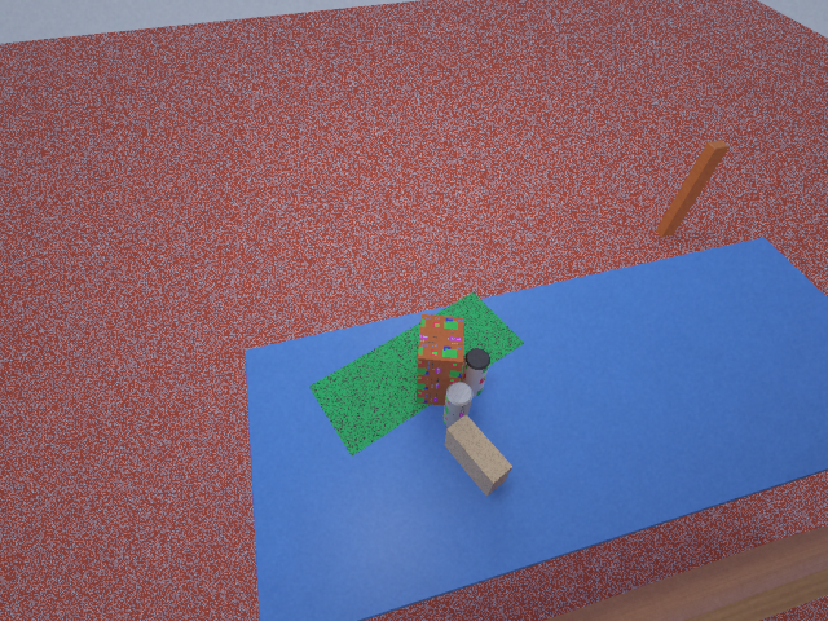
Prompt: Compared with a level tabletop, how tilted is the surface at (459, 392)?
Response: 0 degrees.

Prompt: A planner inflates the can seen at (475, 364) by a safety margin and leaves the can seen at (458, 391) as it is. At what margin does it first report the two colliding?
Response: 1.5 inches.

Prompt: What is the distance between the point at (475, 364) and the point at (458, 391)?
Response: 2.9 inches.

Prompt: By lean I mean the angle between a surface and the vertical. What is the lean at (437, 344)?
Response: 90 degrees.

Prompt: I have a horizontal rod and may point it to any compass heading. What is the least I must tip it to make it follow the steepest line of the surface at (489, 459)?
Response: 0 degrees.

